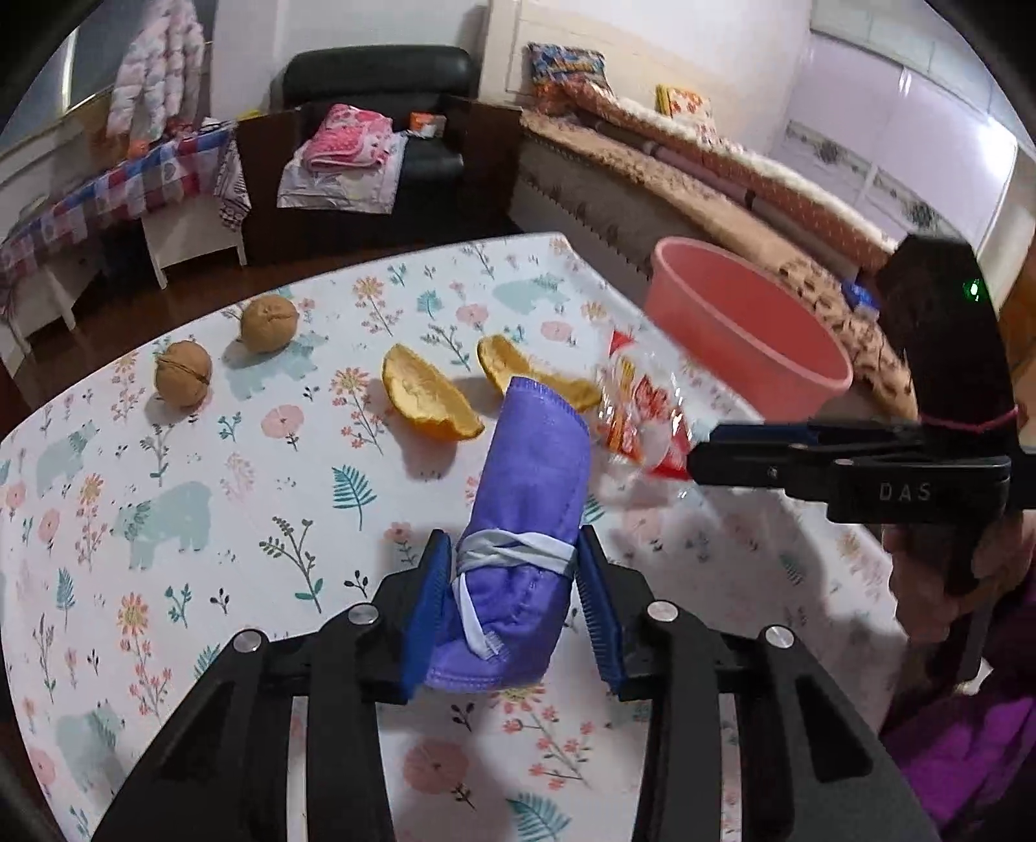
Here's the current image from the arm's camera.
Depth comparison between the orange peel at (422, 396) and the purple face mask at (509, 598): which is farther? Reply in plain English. For the orange peel at (422, 396) versus the purple face mask at (509, 598), the deeper object is the orange peel.
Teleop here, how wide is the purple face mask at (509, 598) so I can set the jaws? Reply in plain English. A gripper closing on the purple face mask at (509, 598) needs an opening of about 3.2 cm.
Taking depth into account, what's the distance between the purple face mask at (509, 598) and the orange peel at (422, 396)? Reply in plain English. Between the purple face mask at (509, 598) and the orange peel at (422, 396), the distance is 12.0 cm.
